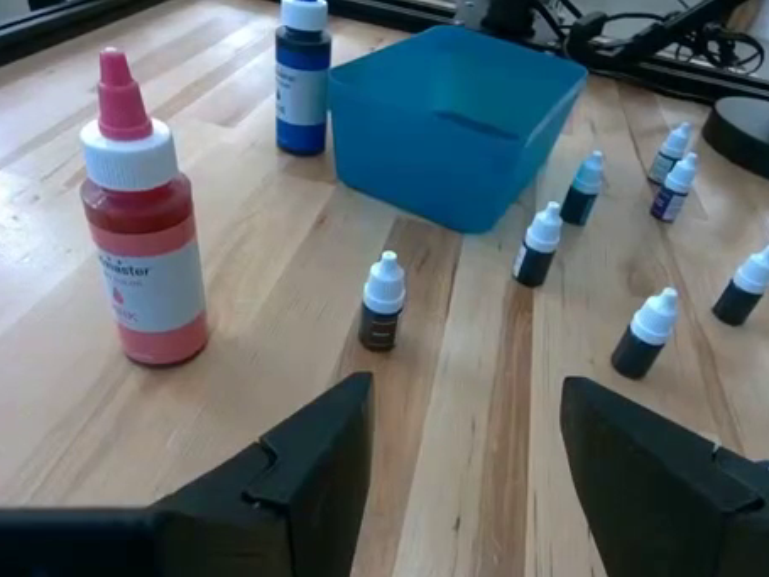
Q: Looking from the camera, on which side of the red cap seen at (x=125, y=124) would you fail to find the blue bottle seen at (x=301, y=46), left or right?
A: left
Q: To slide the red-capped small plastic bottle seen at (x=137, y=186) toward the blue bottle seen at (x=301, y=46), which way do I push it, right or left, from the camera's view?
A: right
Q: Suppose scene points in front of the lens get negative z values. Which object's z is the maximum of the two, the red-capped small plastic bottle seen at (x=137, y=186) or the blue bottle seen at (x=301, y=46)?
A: the red-capped small plastic bottle
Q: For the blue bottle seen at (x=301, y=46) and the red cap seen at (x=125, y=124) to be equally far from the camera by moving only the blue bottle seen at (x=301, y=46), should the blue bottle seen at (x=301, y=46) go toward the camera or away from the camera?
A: toward the camera
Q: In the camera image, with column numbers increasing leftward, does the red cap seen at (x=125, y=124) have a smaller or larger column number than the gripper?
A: larger
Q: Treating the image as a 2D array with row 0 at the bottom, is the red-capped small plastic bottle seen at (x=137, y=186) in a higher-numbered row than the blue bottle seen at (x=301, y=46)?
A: no
